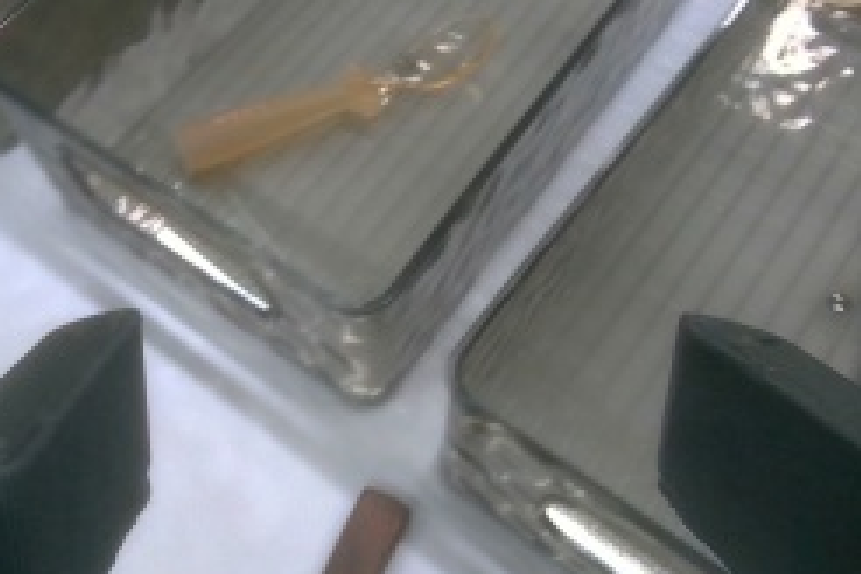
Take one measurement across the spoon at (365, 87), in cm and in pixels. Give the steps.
Physical span ≈ 13.8 cm
Edges: (183, 159), (496, 37)
Span in pixels = √((496 - 183)² + (159 - 37)²) = 336 px
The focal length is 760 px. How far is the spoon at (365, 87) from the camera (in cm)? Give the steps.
Depth = focal length × physical span / span in pixels = 760 × 13.8 / 336 = 31.2 cm
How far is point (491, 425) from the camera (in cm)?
16.8
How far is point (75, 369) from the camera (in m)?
0.082
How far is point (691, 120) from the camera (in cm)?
29.1
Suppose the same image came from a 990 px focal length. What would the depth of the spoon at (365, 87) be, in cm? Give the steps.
Depth = focal length × physical span / span in pixels = 990 × 13.8 / 336 = 40.7 cm
